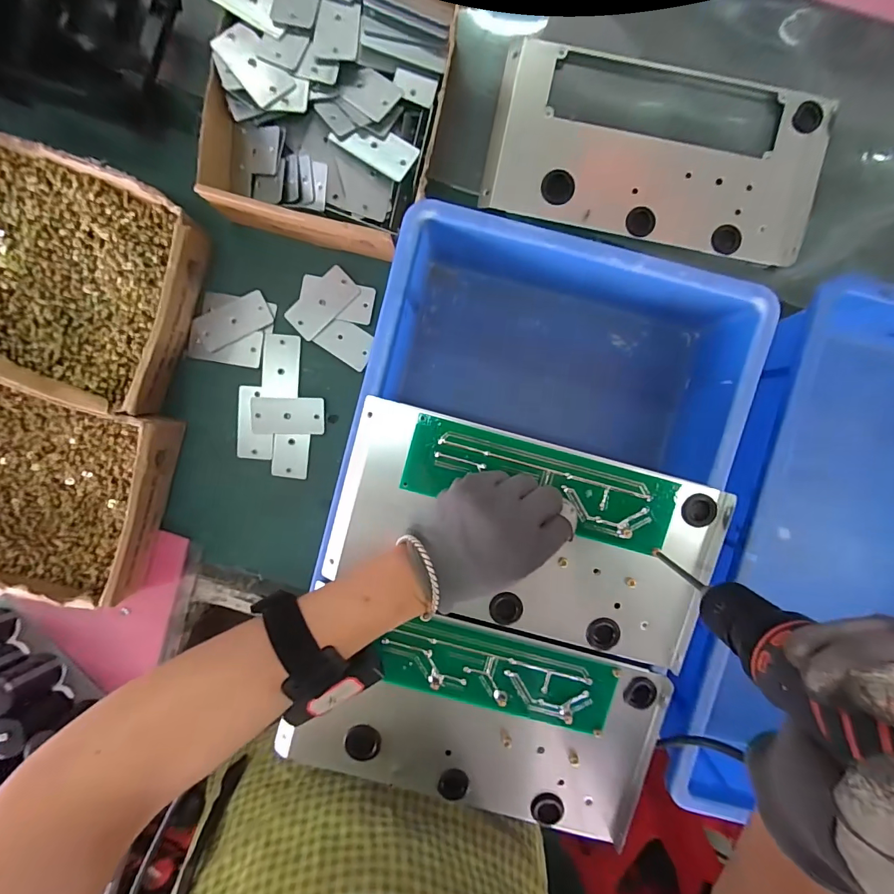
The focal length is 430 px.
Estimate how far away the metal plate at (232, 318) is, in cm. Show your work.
Edge pixels: (191, 342), (268, 303)
Physical size ≈ 8.2 cm
Size in the image = √((268 - 191)² + (342 - 303)²) = 86 px
Depth = focal length × physical size / size in the image = 430 × 8.2 / 86 = 41.0 cm
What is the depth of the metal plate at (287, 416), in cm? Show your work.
Edge pixels: (250, 416), (324, 416)
Physical size ≈ 7.0 cm
Size in the image = 324 - 250 = 74 px
Depth = focal length × physical size / size in the image = 430 × 7.0 / 74 = 40.7 cm
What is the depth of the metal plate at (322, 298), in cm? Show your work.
Edge pixels: (291, 325), (345, 272)
Physical size ≈ 7.1 cm
Size in the image = √((345 - 291)² + (325 - 272)²) = 76 px
Depth = focal length × physical size / size in the image = 430 × 7.1 / 76 = 40.2 cm
